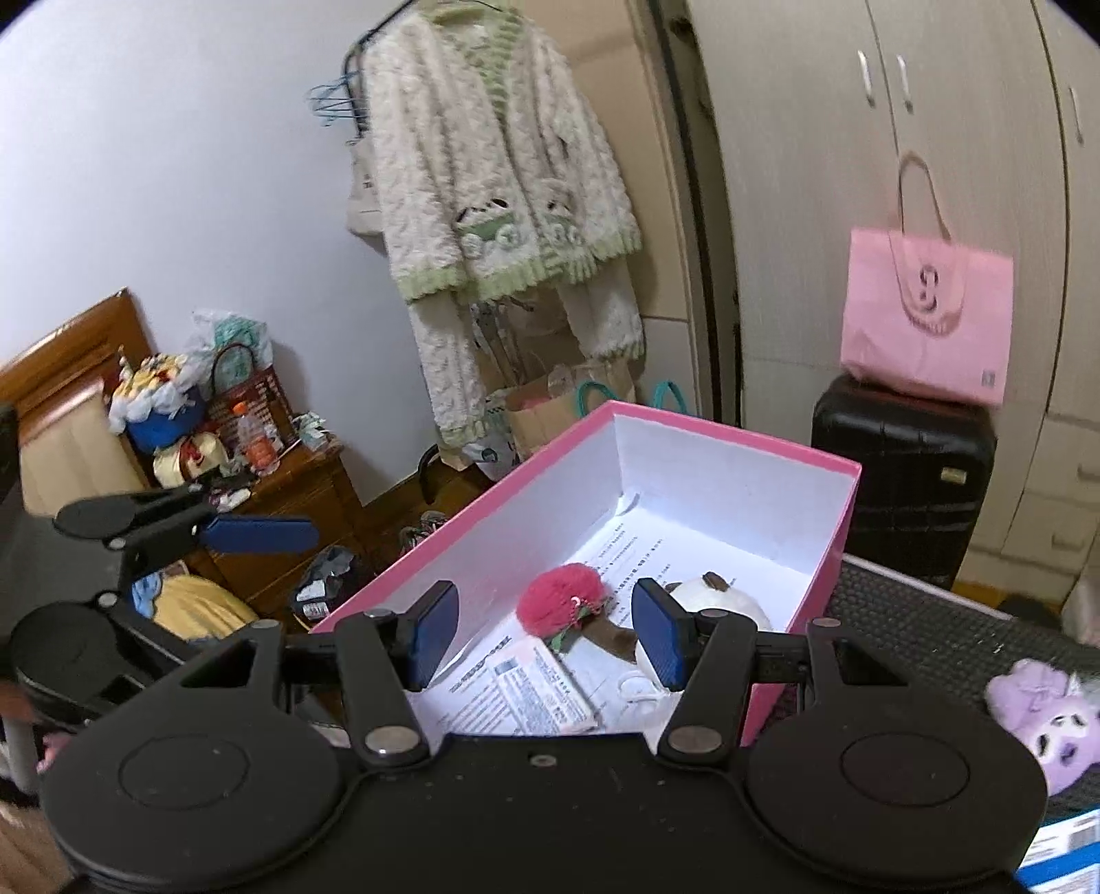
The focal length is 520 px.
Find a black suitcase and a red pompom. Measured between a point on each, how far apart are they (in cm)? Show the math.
Black suitcase: at (926, 454), depth ≈ 66.3 cm
Red pompom: at (551, 603), depth ≈ 33.1 cm
Offset in the image plane ≈ 63.0 cm
Depth offset = 66.3 − 33.1 = 33.2 cm
Straight-line distance = √(offset in the image plane² + depth offset²) = √(63.0² + 33.2²) = 71.2 cm
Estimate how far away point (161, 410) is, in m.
0.888
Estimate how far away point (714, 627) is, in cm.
9.7
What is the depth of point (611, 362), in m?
1.244
